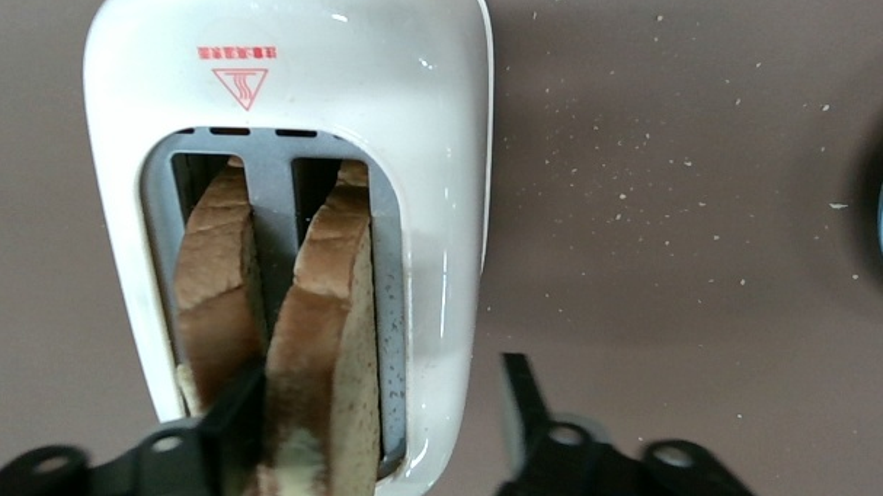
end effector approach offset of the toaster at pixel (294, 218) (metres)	0.026
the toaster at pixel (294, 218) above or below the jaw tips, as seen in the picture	above
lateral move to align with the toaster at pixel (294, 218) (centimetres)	left by 3.2
